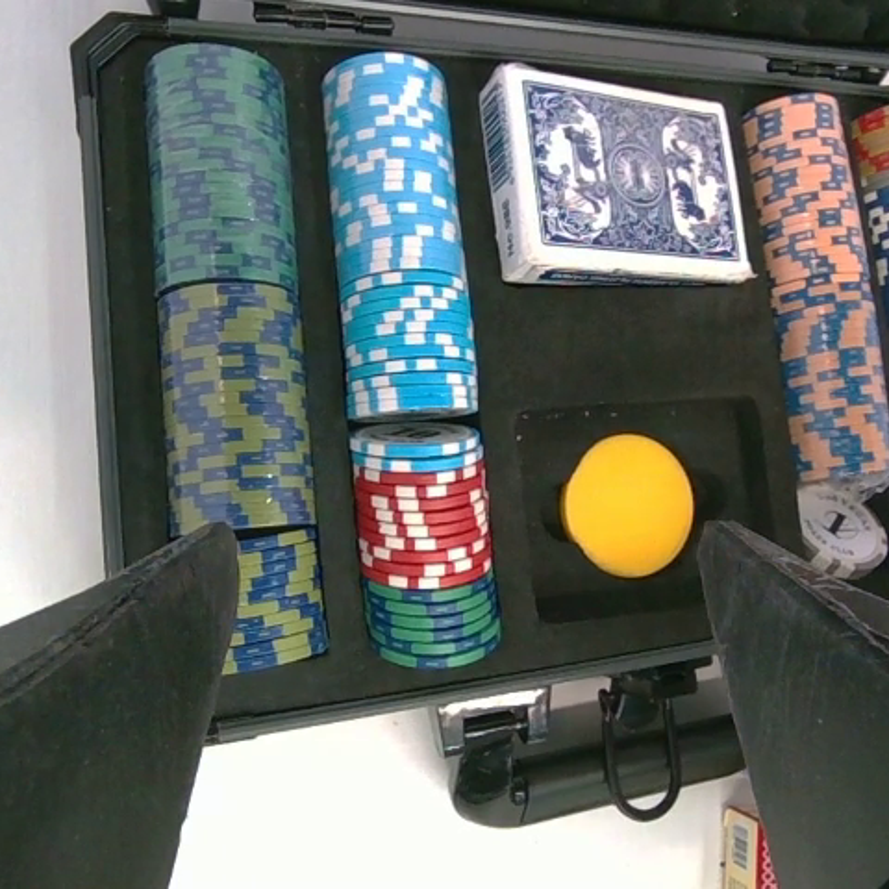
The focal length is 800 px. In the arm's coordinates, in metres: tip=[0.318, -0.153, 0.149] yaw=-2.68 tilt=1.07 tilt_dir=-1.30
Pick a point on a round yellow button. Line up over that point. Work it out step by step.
Round yellow button: at (628, 489)
Spot straight below the gripper: (382, 553)
Error right in the image ~ 0.090 m
Error up in the image ~ 0.022 m
Image right, in the arm's axes = (cos(yaw), sin(yaw)) = (cos(-2.68), sin(-2.68)) = (-0.895, -0.445)
Image up, in the arm's axes = (-sin(yaw), cos(yaw)) = (0.445, -0.895)
Move = error right * image right + error up * image up = 0.090 * (-0.895, -0.445) + 0.022 * (0.445, -0.895) = (-0.071, -0.060) m
Target = tip + move = (0.318, -0.153) + (-0.071, -0.060) = (0.247, -0.213) m
Distance to move = sqrt((-0.071)**2 + (-0.060)**2) = 0.093 m
Already lined up (within 0.02 m)? 0.093 >= 0.02, so no
